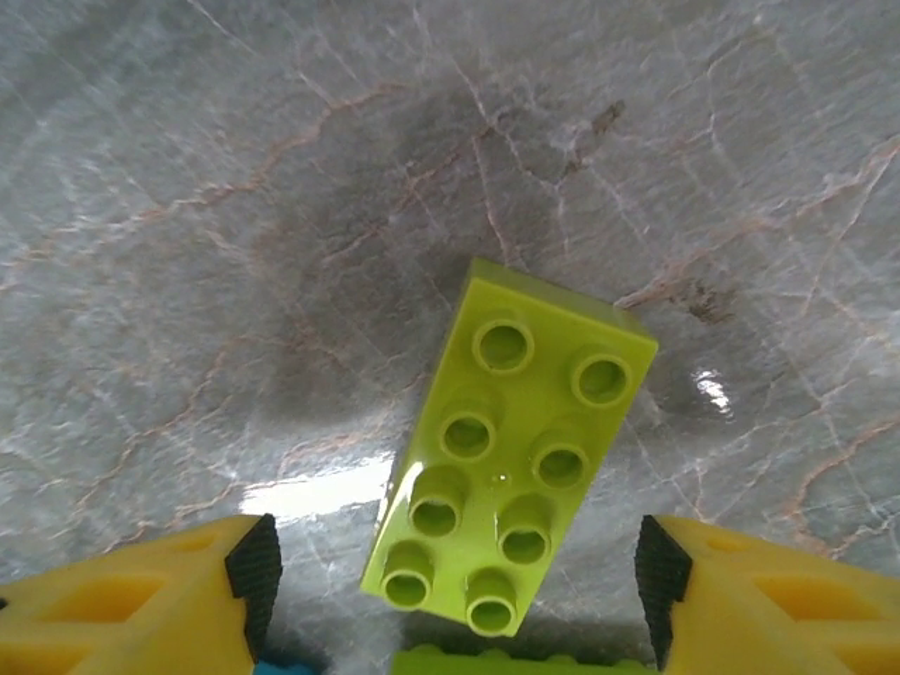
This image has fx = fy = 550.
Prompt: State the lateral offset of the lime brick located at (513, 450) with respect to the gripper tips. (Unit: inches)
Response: right by 0.4

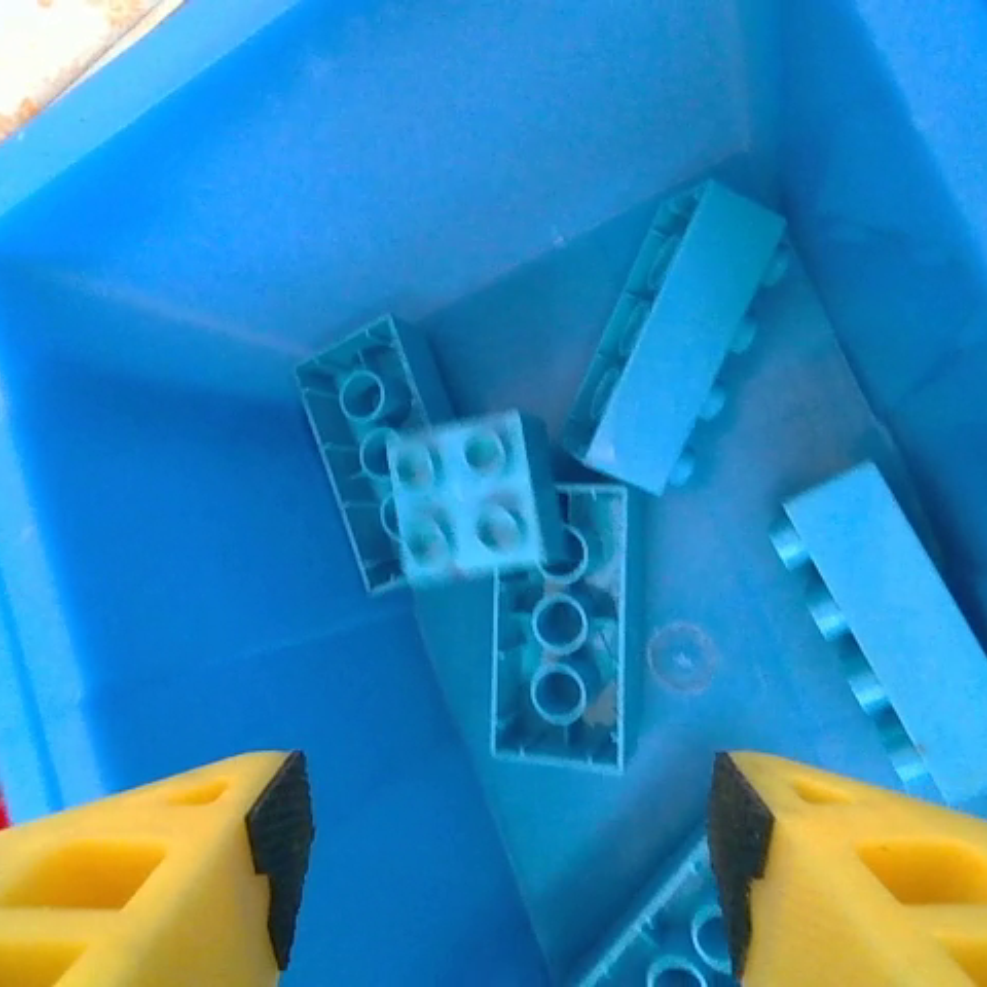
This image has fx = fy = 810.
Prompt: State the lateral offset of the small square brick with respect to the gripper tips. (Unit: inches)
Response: left by 0.3

